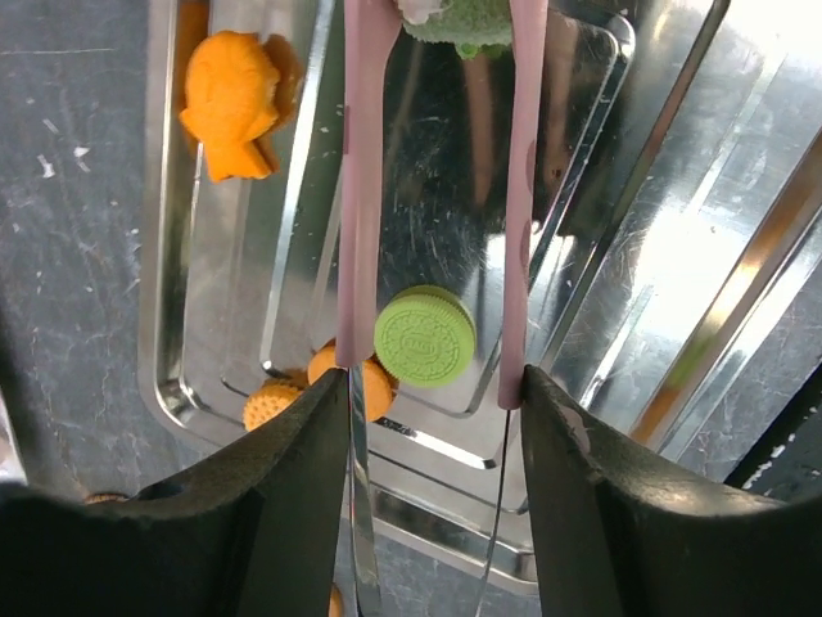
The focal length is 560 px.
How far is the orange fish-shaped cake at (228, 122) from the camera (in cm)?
22.1
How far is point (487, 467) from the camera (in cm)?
27.5
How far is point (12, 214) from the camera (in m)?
0.287
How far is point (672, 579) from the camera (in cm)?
5.3
